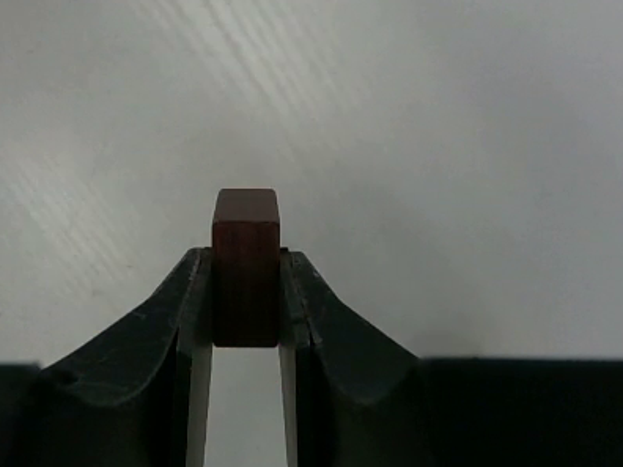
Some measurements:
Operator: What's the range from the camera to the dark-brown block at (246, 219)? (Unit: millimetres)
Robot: 135 mm.
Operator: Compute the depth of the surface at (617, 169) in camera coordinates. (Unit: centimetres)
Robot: 25 cm.
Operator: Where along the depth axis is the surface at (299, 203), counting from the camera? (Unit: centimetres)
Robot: 24 cm.
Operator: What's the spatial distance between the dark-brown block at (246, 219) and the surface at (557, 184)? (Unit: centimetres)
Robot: 15 cm.
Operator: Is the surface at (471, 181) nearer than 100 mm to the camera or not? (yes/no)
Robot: No.
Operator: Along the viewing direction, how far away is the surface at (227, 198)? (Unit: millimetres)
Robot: 154 mm.
